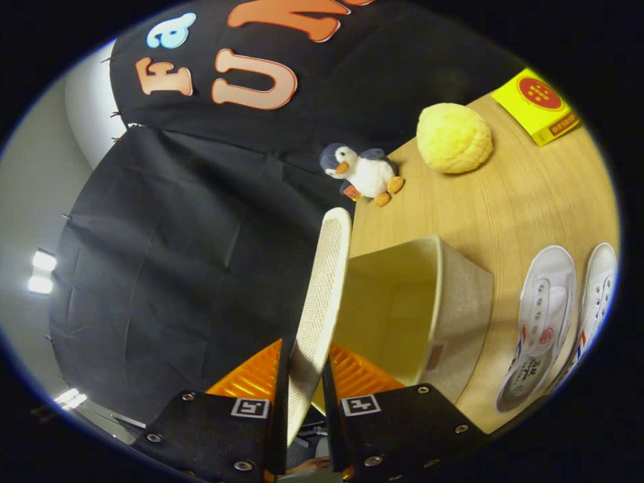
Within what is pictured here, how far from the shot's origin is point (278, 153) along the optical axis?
2.927ft

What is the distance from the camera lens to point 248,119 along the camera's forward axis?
0.689 m

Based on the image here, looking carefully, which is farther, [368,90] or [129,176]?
[129,176]

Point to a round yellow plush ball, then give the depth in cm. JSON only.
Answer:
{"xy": [453, 137], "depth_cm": 27.6}

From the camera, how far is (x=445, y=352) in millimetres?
160

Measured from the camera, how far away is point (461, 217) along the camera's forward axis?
0.344 meters

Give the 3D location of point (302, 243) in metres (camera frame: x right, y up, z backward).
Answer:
(-0.085, -0.012, -0.988)

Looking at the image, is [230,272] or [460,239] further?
[230,272]

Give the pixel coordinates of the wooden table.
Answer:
[520,201]

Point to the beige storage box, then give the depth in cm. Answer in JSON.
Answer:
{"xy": [453, 302], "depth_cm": 17.7}

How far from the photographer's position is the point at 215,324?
73.6 centimetres

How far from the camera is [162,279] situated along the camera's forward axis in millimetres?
682

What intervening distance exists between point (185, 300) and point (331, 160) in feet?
2.505

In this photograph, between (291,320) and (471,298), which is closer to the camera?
(471,298)

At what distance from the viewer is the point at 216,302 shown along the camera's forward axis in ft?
2.501

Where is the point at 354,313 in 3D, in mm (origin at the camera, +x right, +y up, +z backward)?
(55, -133, -338)

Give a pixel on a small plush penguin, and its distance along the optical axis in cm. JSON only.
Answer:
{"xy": [363, 171], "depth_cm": 50.7}

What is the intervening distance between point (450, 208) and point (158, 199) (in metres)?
1.019

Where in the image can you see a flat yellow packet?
(537, 104)

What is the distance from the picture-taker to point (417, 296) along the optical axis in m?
0.359

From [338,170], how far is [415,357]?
0.474 m

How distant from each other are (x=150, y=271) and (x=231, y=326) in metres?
0.417
